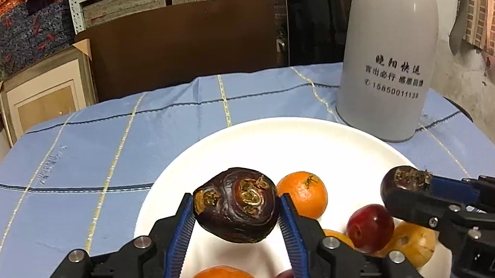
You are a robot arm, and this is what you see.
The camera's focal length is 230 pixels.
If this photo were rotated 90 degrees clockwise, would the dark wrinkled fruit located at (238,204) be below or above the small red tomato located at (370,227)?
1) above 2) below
1
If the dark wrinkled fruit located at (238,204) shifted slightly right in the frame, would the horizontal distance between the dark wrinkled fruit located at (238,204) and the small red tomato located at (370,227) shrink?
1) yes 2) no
1
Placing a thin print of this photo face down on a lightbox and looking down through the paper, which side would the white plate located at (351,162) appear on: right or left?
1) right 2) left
2
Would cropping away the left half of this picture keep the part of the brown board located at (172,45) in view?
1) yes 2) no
2
